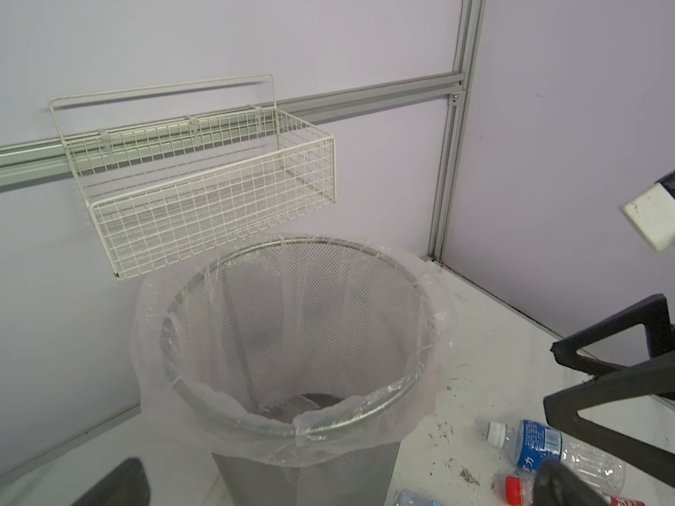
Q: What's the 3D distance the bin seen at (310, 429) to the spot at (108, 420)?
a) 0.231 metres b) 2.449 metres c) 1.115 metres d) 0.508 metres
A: d) 0.508 metres
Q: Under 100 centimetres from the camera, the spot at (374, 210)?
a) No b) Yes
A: b) Yes
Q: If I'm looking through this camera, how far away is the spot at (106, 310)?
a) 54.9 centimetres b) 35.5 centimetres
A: a) 54.9 centimetres
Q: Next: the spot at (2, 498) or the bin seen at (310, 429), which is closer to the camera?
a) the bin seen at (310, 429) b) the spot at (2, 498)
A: a) the bin seen at (310, 429)
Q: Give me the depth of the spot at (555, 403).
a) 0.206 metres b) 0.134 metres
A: a) 0.206 metres
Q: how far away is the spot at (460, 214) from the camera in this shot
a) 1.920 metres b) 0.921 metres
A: b) 0.921 metres
